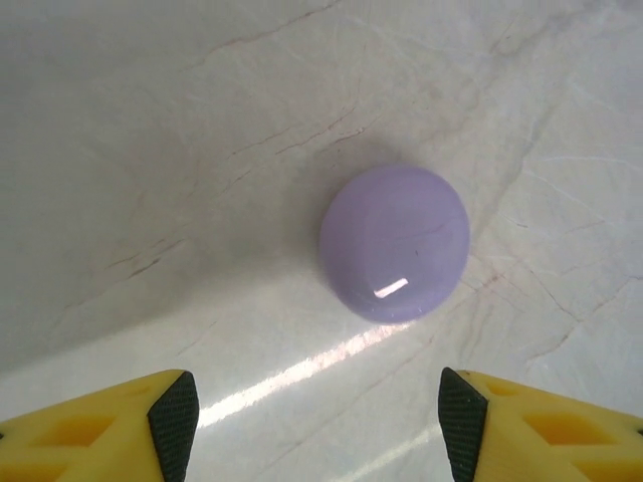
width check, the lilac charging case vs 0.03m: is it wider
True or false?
True
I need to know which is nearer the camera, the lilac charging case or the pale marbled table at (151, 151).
pale marbled table
